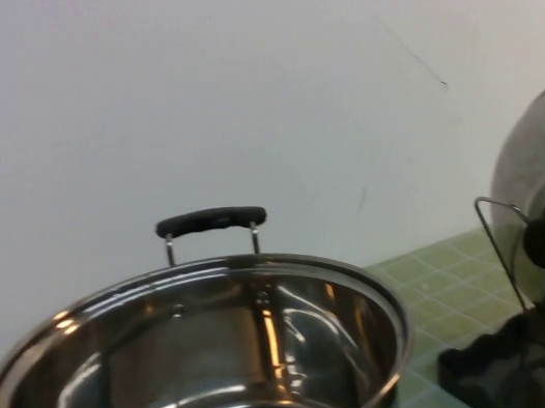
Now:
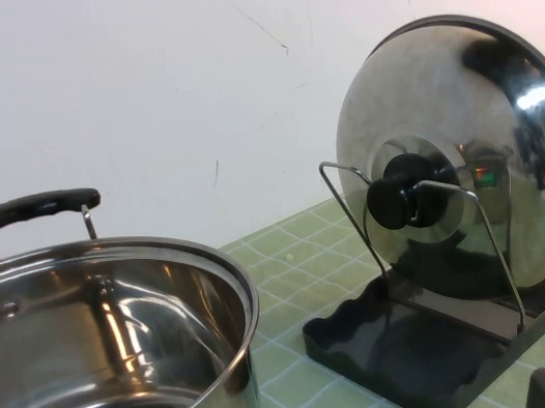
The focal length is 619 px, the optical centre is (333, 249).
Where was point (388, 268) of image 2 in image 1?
[530, 307]
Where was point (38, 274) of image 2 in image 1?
[212, 280]
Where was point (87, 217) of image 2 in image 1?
[255, 233]
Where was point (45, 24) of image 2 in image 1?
[230, 51]
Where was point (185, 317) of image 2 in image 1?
[338, 334]
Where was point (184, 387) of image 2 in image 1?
[325, 402]
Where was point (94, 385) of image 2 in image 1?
[244, 387]
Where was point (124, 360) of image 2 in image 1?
[275, 367]
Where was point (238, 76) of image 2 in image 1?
[393, 106]
